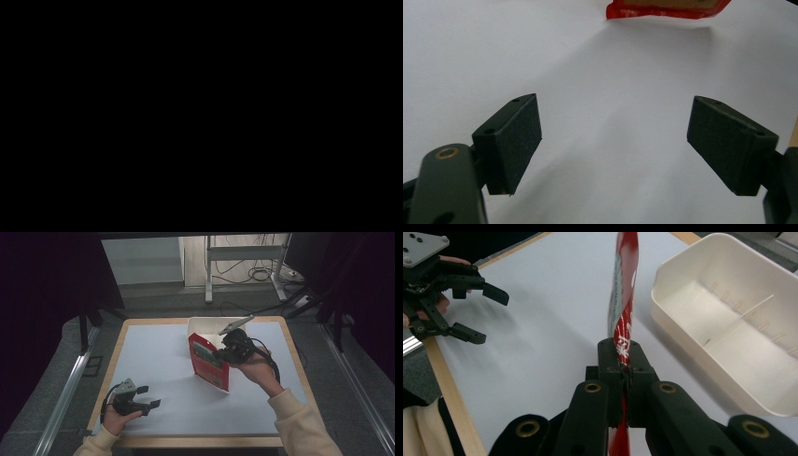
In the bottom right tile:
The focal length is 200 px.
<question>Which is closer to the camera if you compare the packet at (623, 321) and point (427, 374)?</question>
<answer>The packet at (623, 321) is nearer.</answer>
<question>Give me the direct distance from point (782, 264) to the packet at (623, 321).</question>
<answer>Roughly 66.5 inches in a straight line.</answer>
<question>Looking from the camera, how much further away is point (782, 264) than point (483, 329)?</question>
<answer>The gap is 35.5 inches.</answer>
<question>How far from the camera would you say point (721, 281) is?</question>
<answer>About 13.3 inches.</answer>
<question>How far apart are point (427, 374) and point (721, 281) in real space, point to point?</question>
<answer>roughly 52.8 inches</answer>
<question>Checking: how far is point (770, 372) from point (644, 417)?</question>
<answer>I'd say 12.3 inches.</answer>
